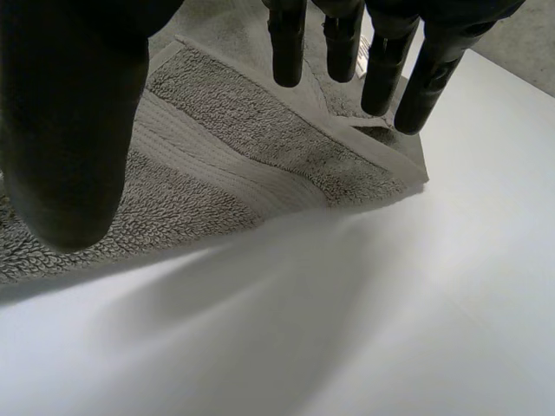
What's the distance to the spot at [221, 302] from the camera position? Round it. -> 15 cm.
Please tell me the depth of the spot at [440, 338] as seen from the camera. Round it. -> 17 cm.
Is it the spot at [483, 62] or the spot at [44, 328] that's farther from the camera? -> The spot at [483, 62].
Compute the depth of the spot at [106, 332] in camera coordinates. Round it. -> 13 cm.
How much farther into the scene does the spot at [476, 50] lie than the spot at [257, 329]? Round it. -> 46 cm.
